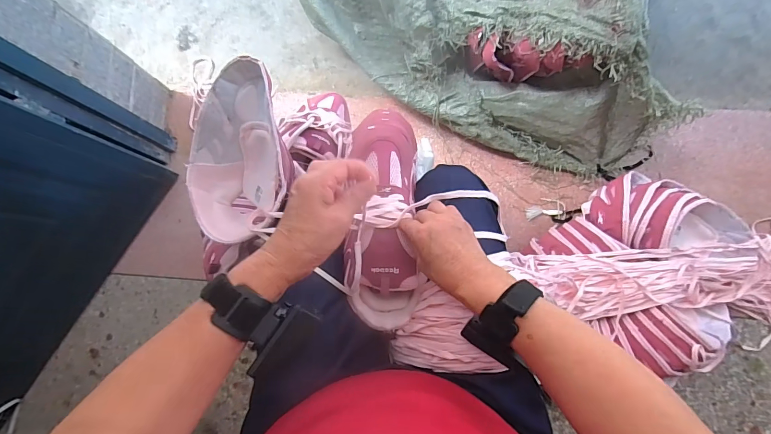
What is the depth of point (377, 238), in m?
0.459
